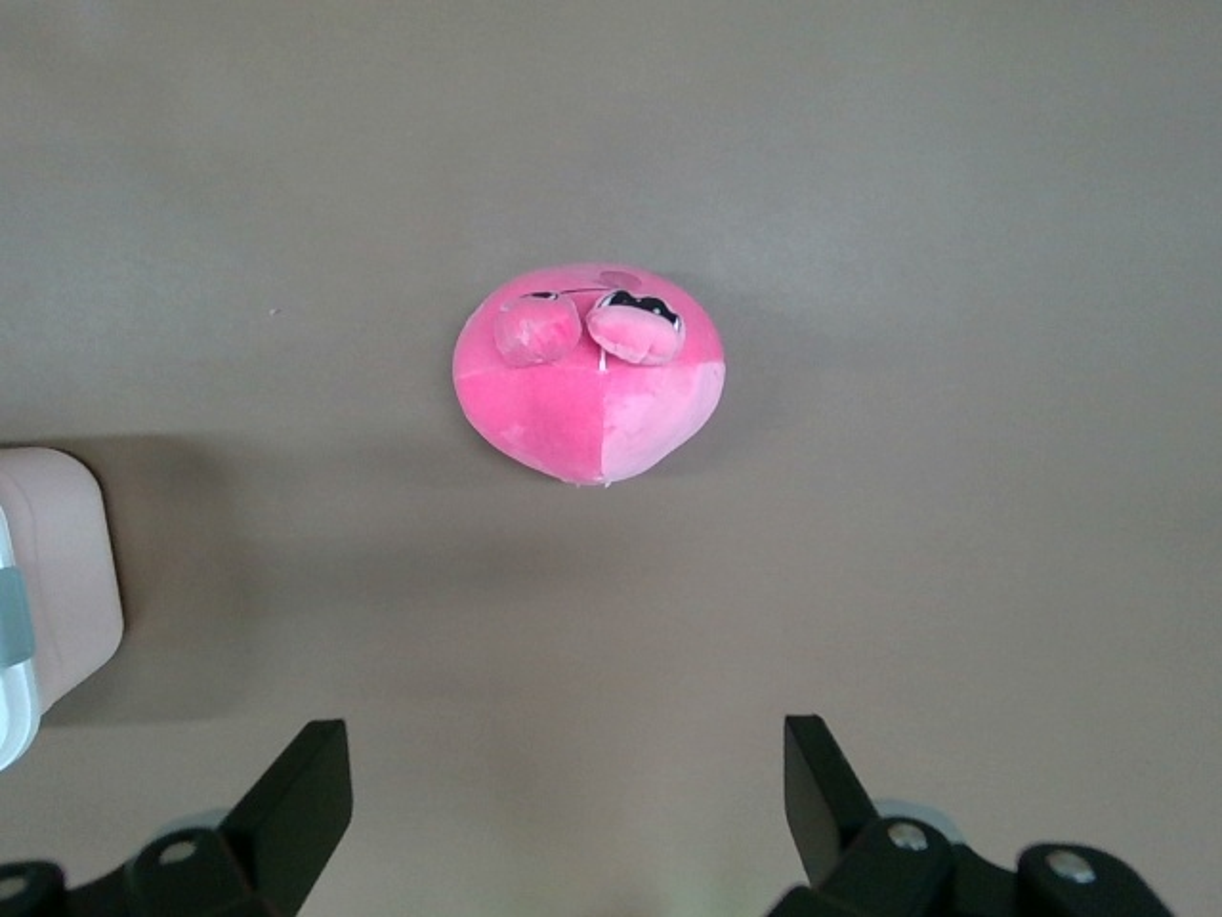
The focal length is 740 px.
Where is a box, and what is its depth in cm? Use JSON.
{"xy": [58, 574], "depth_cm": 53.6}
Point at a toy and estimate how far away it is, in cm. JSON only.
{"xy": [594, 394], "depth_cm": 46.2}
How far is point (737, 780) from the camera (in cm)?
65.5
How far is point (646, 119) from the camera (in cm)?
56.0
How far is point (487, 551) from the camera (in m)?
0.622
